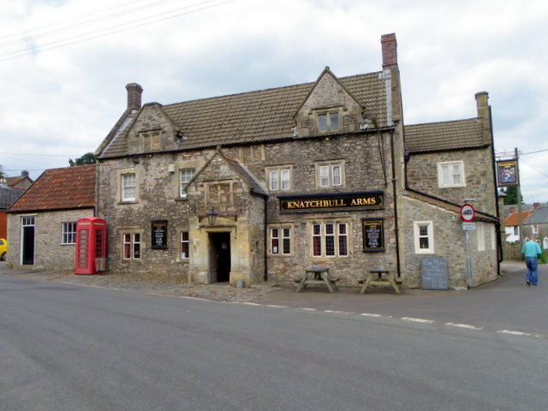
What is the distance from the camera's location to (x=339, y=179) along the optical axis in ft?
65.2

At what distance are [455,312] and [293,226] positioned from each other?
9.52m

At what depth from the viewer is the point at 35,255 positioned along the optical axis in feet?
84.9

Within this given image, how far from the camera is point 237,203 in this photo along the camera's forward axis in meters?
19.0

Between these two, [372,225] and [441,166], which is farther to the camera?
[441,166]

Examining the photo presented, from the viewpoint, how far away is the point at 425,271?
57.3 feet

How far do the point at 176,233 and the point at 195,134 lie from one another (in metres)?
5.56

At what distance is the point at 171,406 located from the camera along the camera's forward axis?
5.01 metres

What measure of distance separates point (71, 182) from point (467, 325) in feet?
82.7

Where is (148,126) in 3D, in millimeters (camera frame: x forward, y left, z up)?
(23781, 6999, 4419)

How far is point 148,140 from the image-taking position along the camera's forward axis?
23750mm

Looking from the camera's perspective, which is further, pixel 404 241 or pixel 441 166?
pixel 441 166

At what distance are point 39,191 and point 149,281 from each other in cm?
1246

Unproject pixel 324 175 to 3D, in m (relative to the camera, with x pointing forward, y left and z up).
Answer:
(20.16, -2.41, 1.40)

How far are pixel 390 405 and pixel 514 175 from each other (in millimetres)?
26705

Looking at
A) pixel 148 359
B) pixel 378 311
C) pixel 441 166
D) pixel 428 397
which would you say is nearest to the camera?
pixel 428 397

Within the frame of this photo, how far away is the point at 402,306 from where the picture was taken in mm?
13227

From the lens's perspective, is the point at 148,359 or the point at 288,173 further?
the point at 288,173

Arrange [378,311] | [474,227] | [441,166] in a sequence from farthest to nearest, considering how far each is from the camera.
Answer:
[441,166]
[474,227]
[378,311]

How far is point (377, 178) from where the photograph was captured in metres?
19.2

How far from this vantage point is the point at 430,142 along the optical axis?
83.6 ft

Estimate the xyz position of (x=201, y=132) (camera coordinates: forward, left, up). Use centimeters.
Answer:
(2334, 396, 401)

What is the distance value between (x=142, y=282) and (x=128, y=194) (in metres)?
6.19
